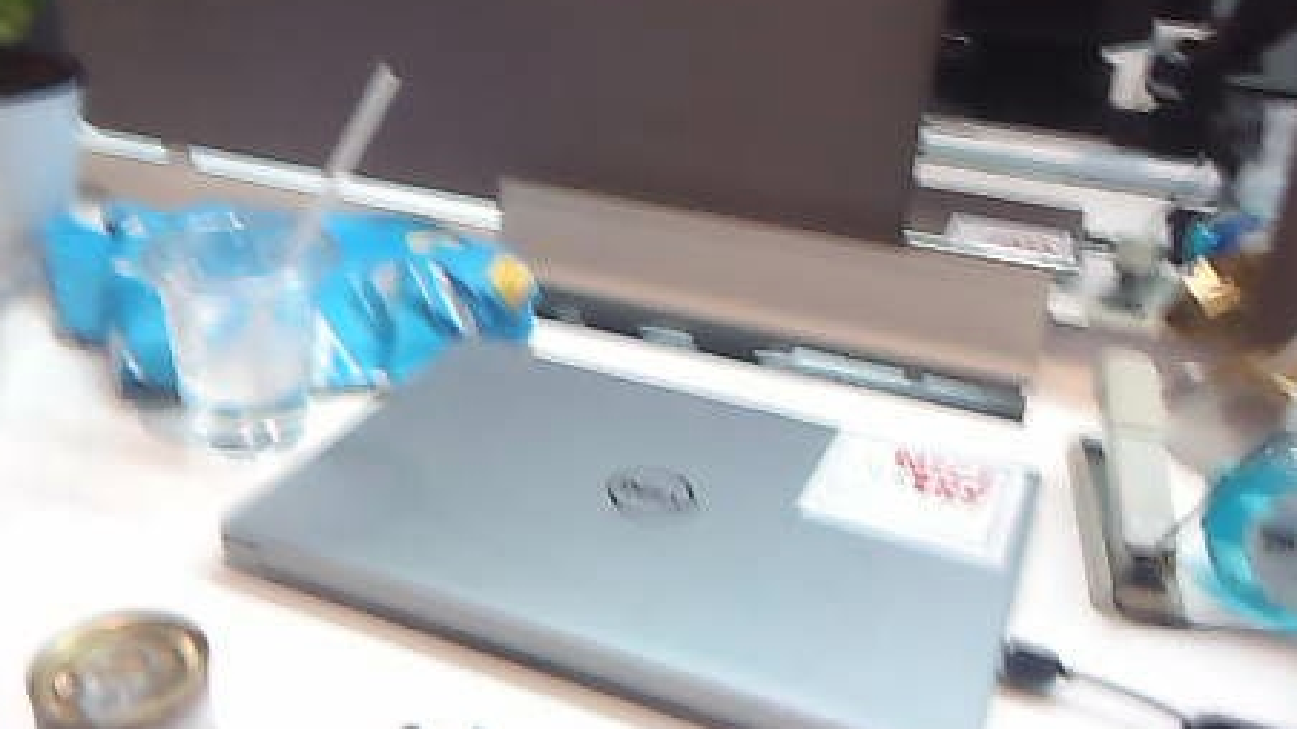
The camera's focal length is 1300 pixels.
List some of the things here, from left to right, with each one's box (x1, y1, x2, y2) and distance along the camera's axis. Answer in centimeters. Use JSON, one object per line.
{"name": "blue plastic package", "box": [43, 204, 537, 393], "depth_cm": 77.2}
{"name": "clear drinking glass", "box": [143, 212, 316, 453], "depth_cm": 61.7}
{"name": "white straw", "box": [287, 63, 402, 264], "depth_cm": 63.3}

